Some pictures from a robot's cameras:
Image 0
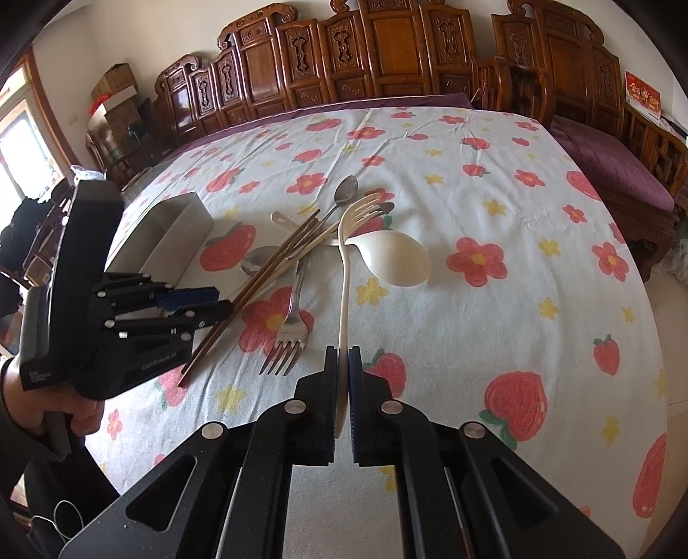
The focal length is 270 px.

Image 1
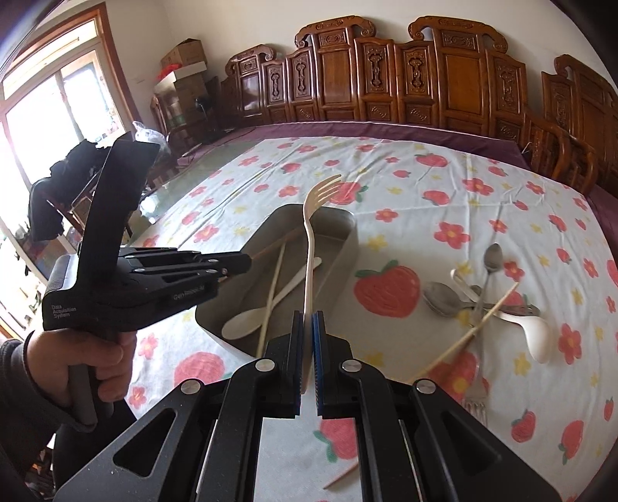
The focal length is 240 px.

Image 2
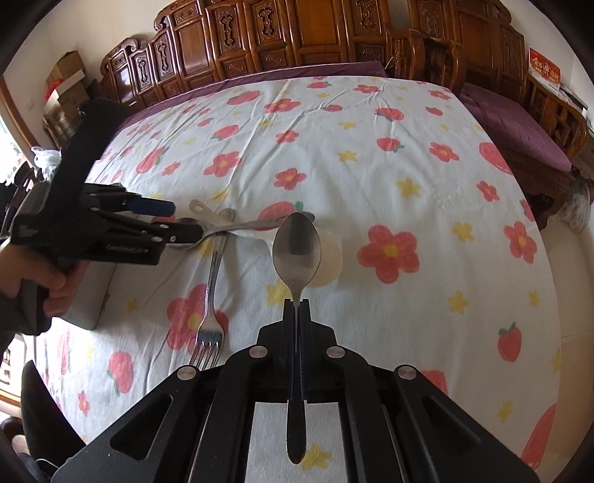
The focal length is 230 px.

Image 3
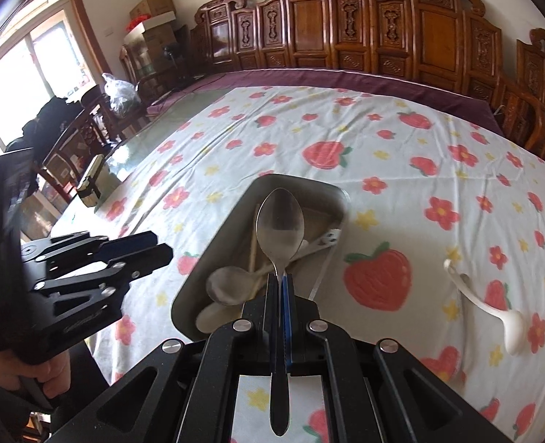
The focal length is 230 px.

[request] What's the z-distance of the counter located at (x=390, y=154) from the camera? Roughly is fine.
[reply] Around 13 inches.
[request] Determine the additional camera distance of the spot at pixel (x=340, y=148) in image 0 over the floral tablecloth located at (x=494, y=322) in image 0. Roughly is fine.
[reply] Around 9 inches.
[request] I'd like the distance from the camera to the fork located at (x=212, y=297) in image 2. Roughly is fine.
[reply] Around 8 inches.
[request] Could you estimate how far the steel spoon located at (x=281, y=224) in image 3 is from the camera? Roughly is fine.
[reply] Around 6 inches.
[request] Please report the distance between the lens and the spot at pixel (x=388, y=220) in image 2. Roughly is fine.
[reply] Around 8 inches.
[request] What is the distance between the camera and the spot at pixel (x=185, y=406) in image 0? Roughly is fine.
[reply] Around 7 inches.
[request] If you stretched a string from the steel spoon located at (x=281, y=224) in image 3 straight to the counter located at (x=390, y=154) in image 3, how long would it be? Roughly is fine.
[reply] Around 11 inches.
